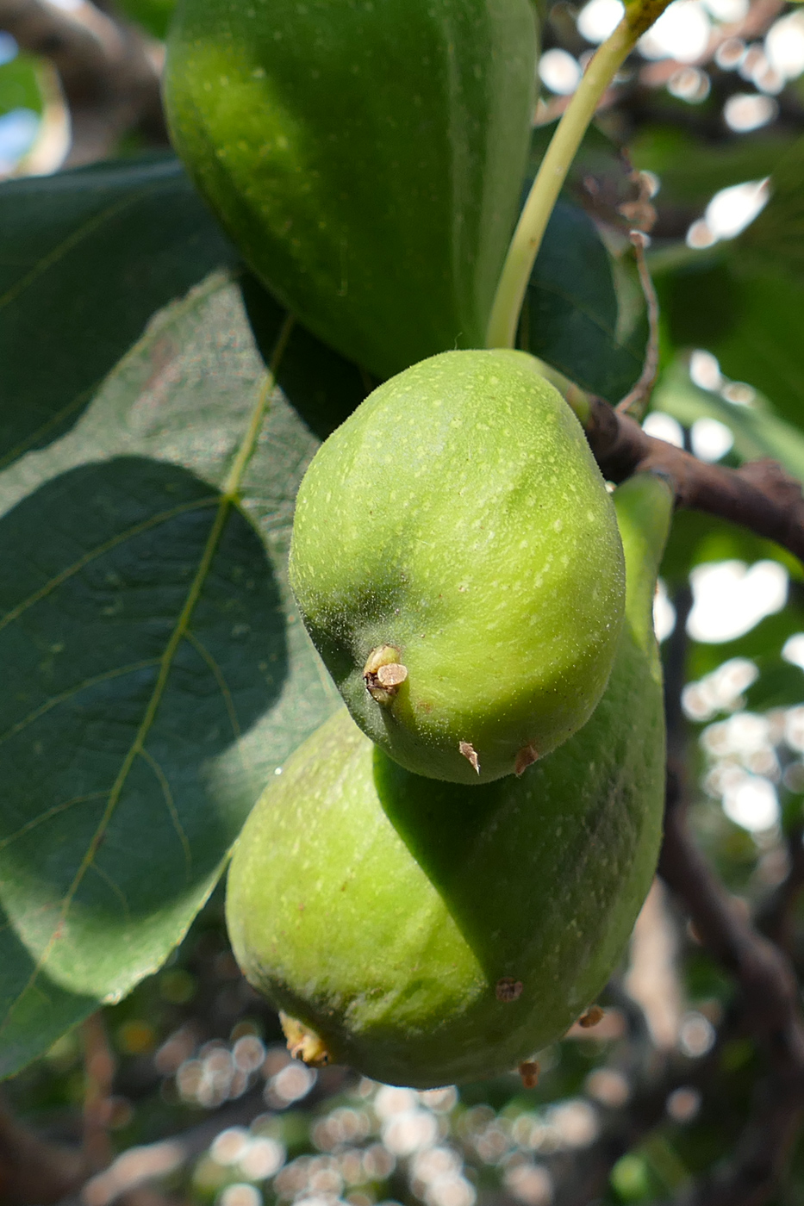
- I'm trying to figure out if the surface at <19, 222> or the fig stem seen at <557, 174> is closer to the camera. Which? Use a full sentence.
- When the surface at <19, 222> and the fig stem seen at <557, 174> are compared by distance to the camera, the closer is the fig stem seen at <557, 174>.
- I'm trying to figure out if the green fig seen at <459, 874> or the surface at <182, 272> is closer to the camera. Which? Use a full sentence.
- When the green fig seen at <459, 874> and the surface at <182, 272> are compared by distance to the camera, the closer is the green fig seen at <459, 874>.
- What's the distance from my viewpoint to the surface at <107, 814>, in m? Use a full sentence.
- From the lens, the surface at <107, 814> is about 0.202 m away.
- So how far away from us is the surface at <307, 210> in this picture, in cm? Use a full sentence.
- Along the camera's viewing axis, the surface at <307, 210> is 19.3 cm out.
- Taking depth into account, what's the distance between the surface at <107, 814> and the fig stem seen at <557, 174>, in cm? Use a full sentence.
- Taking depth into account, the surface at <107, 814> and the fig stem seen at <557, 174> are 9.3 cm apart.
